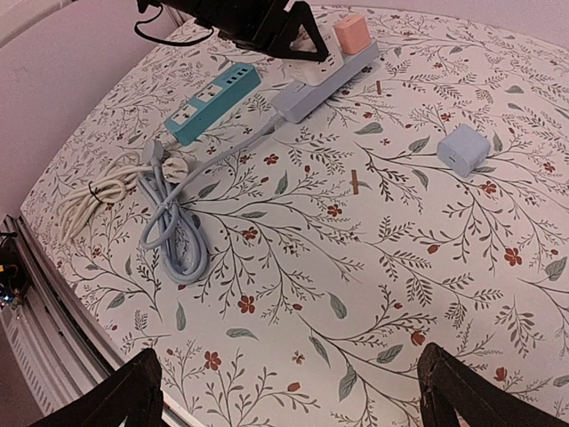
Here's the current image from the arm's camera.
Suppose the picture were reflected as in a mirror. Where would the gripper sit relative to the teal power strip, left or right? Answer: left
If the box drawn around the pink charger is expanded until it covers the teal power strip too, which vertical edge of the box stays where it was, the right or left one? Answer: right
